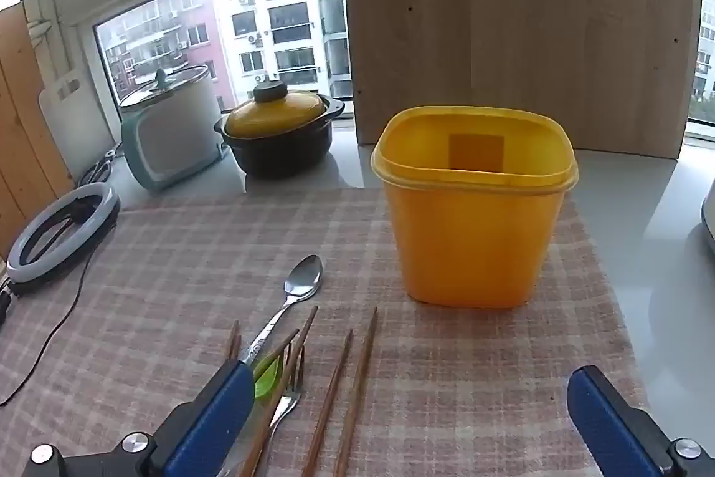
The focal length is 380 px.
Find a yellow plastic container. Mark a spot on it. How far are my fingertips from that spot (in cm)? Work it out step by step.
Where the fingertips would meet: at (411, 357), depth ≈ 12.9 cm
Yellow plastic container: at (475, 183), depth ≈ 23.2 cm
Forward = object depth - fingertip depth = 23.2 - 12.9 = 10.3 cm
Right of the fingertips ≈ 4.1 cm
Down from the fingertips ≈ -7.9 cm
Distance = √(forward² + right² + down²) = √(10.3² + 4.1² + (-7.9)²) = 13.6 cm
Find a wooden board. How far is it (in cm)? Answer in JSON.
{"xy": [552, 2], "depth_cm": 42.5}
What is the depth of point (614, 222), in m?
0.42
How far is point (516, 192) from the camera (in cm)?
23.0
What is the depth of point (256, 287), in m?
0.36
